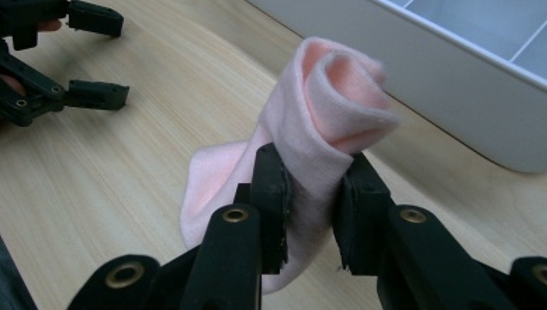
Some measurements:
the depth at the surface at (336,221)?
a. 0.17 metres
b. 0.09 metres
b. 0.09 metres
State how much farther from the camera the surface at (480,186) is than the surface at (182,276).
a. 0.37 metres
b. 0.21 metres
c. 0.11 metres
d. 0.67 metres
c. 0.11 metres
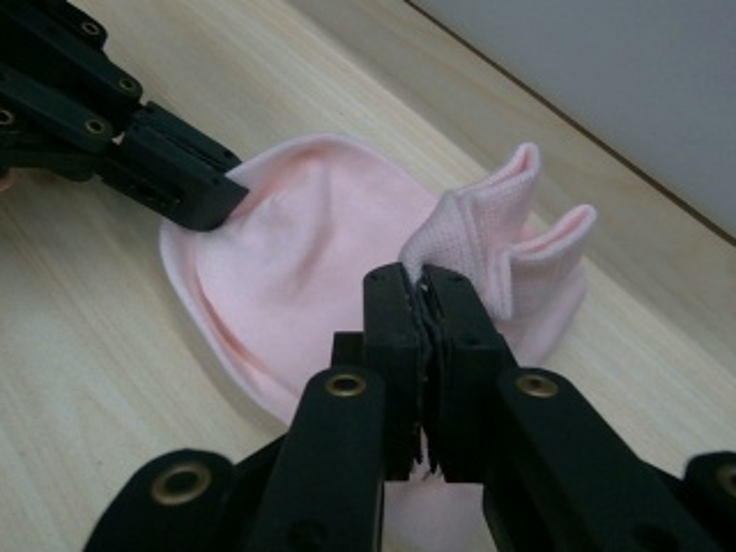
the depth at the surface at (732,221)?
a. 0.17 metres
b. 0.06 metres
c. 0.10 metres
a. 0.17 metres
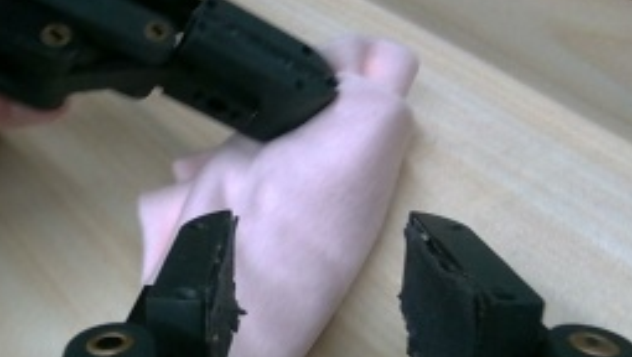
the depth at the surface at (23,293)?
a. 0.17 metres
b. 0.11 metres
a. 0.17 metres
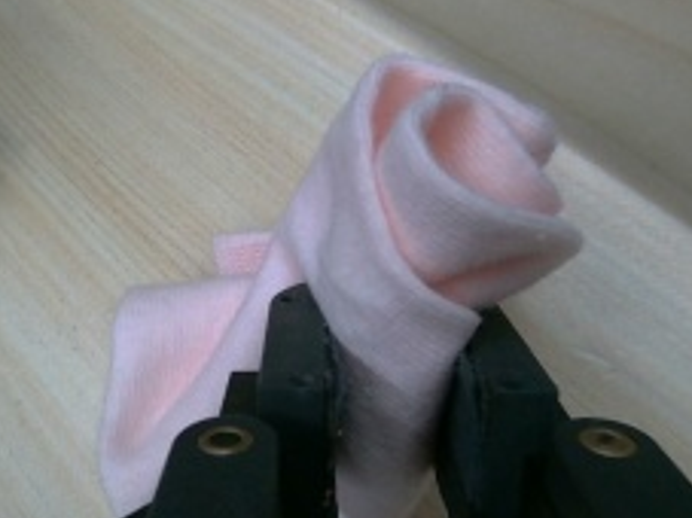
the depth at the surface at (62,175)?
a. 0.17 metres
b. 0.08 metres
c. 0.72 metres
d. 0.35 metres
a. 0.17 metres
